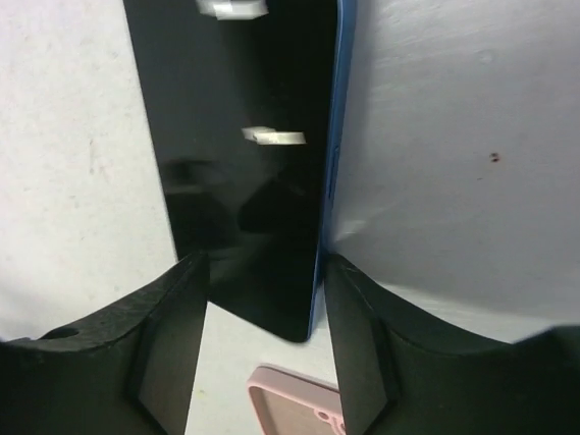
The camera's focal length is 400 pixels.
closer to viewer point (139, 281) vs point (574, 92): point (574, 92)
Distance (point (497, 173), point (134, 203)): 5.8 inches
dist point (136, 410) to point (574, 92): 4.1 inches
point (134, 203) depth value: 7.1 inches
point (57, 72) vs point (407, 129) nearer: point (407, 129)
point (136, 410) range from camera: 2.7 inches
camera depth of point (497, 173): 4.0 inches
straight-line distance point (139, 281) to point (407, 129): 7.0 inches
